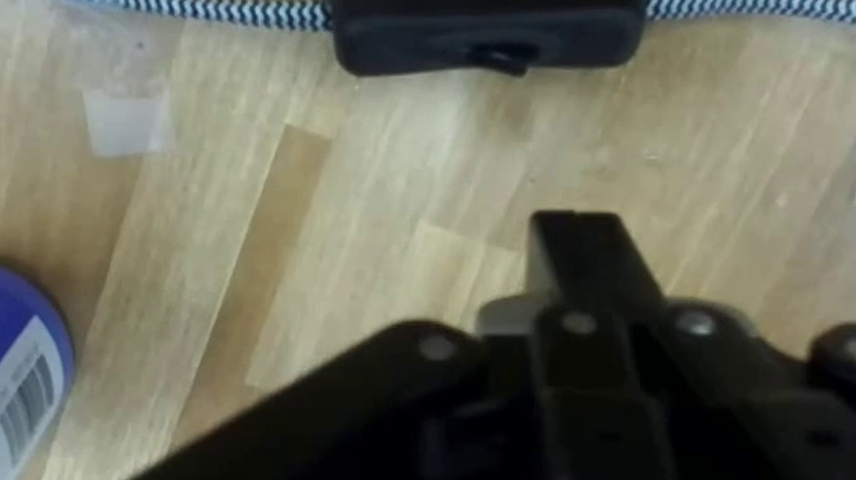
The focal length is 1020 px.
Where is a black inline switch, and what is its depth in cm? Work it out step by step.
Location: (515, 17)
Opposite edges: (332, 26), (645, 13)
Size in the image = √((645 - 332)² + (26 - 13)²) = 313 px
Physical size ≈ 5.8 cm
Distance = focal length · physical size / size in the image = 1020 · 5.8 / 313 = 18.9 cm
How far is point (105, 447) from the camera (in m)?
0.241
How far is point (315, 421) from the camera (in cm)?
10.6
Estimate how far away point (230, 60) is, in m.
0.210
